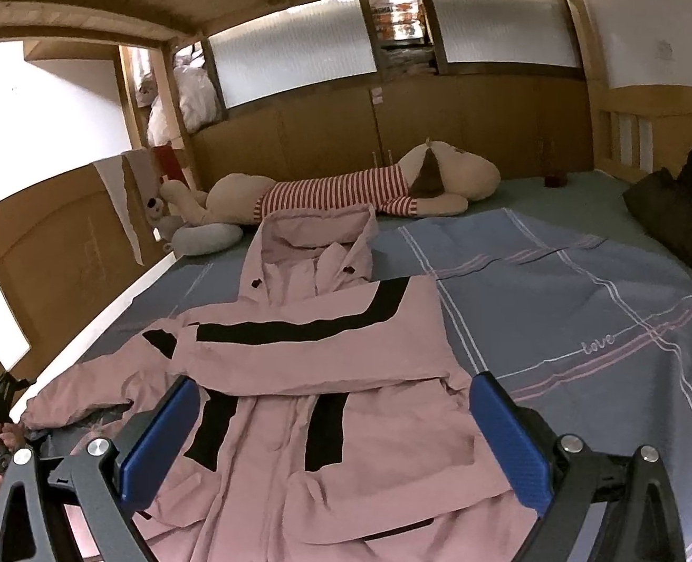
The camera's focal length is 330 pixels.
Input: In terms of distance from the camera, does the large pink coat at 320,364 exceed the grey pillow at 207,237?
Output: no
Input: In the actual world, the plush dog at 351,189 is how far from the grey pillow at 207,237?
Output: 52.2 centimetres
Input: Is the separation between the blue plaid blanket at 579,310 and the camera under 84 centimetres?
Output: yes
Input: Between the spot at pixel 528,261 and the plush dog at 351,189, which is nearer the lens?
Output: the spot at pixel 528,261
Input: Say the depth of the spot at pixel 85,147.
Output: 171.9 centimetres
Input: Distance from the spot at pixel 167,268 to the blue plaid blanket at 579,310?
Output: 126.8 centimetres
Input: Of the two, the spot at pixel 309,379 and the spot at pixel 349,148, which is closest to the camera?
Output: the spot at pixel 309,379
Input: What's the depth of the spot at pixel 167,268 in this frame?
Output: 111.8 centimetres
